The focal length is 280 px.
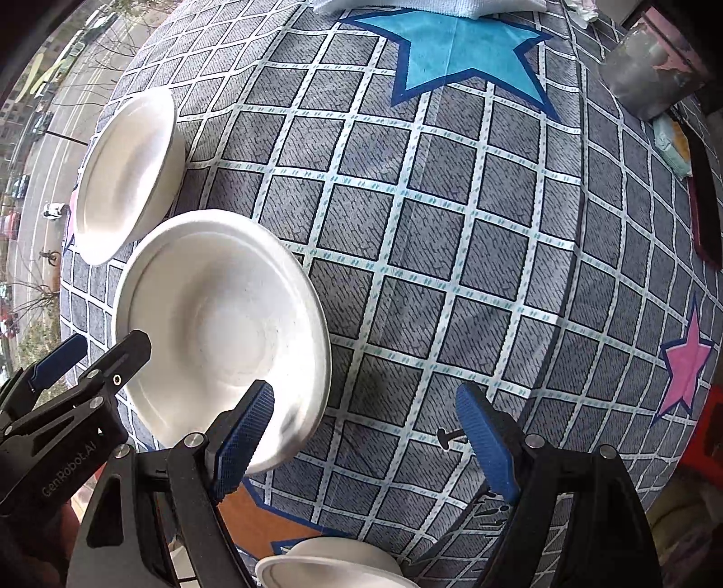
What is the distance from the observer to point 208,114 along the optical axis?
19.4 cm

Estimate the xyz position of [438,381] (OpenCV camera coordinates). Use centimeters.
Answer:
(5.4, 5.3, 19.0)

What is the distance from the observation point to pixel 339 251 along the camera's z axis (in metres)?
0.19

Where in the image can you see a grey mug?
(651, 68)

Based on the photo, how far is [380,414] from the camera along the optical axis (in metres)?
0.20

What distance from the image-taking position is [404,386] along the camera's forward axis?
194mm

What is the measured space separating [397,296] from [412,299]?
1.0 centimetres

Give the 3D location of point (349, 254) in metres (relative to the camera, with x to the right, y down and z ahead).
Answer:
(-0.009, -0.036, 0.191)

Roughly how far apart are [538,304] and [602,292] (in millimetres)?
69

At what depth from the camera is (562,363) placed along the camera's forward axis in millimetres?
176

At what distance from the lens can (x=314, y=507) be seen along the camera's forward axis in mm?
220

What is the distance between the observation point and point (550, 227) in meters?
0.17

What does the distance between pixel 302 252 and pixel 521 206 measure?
16.2 centimetres

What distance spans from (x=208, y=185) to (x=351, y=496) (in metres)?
0.30

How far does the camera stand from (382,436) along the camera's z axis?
0.659ft
